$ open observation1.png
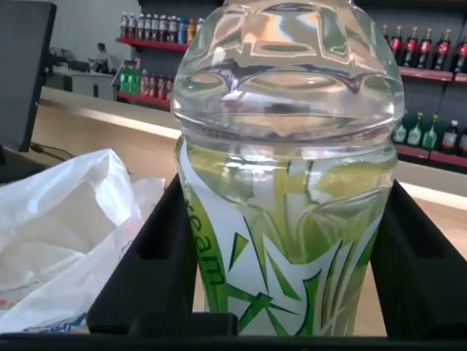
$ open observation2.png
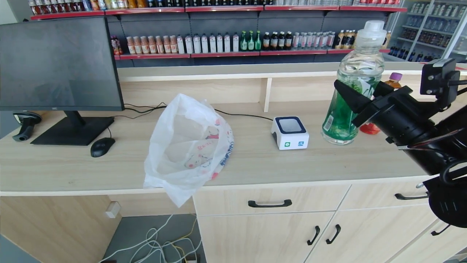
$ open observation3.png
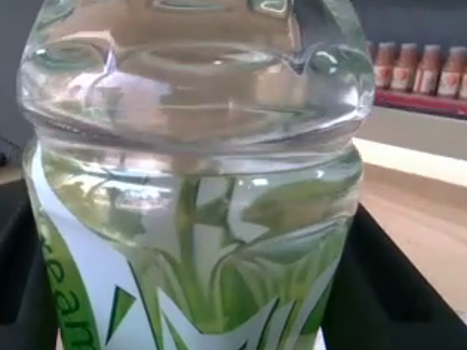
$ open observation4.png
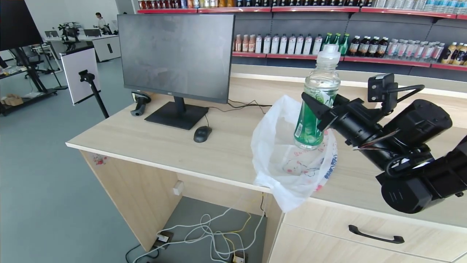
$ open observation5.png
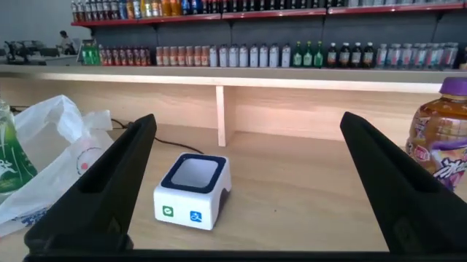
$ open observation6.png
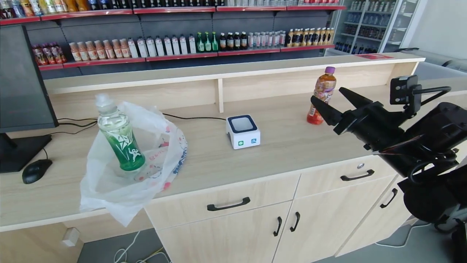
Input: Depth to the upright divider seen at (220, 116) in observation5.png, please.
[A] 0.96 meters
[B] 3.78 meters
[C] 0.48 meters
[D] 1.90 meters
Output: C
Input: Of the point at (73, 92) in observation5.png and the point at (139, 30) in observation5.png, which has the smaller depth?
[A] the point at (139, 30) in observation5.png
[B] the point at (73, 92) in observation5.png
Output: B
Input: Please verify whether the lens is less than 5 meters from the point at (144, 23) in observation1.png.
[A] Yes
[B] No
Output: A
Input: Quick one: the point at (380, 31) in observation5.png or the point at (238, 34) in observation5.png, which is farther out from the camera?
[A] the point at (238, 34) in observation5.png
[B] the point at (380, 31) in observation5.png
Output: A
